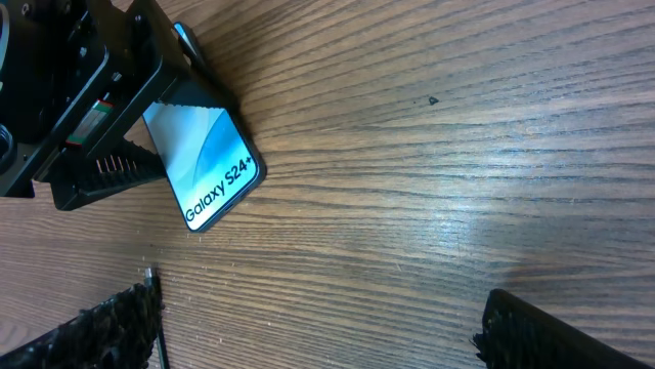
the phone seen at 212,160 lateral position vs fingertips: left: 3.1 inches
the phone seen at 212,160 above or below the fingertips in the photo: above
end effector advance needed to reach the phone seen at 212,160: 5.7 inches
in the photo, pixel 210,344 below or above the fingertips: below
